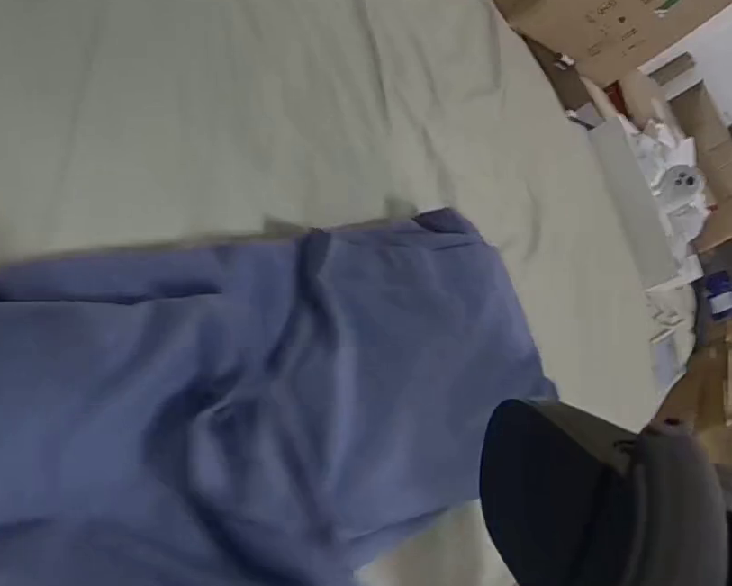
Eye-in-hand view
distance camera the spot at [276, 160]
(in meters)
0.271 meters
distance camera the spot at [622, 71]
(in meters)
1.037 meters
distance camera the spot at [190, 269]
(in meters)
0.210 meters
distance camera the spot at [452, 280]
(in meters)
0.328 meters
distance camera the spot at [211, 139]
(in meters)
0.243 meters
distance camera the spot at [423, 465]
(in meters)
0.276 meters
